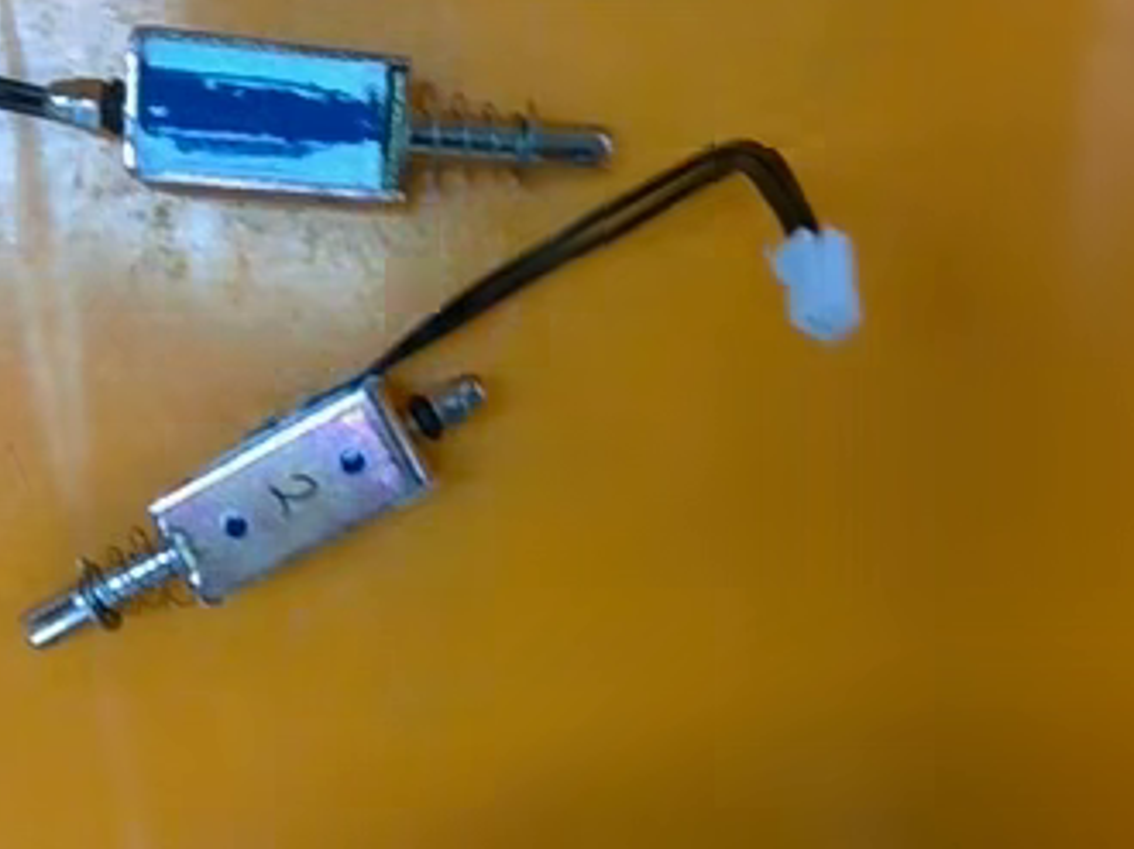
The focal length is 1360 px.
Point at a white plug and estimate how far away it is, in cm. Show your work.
Location: (819, 280)
Endpoints: (809, 233), (823, 342)
Apparent size = √((823 − 809)² + (342 − 233)²) = 110 px
True size ≈ 1.3 cm
Depth = focal length × true size ÷ apparent size = 1360 × 1.3 ÷ 110 = 16.1 cm
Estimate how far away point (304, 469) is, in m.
0.152
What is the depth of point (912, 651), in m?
0.173
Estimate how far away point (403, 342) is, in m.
0.163
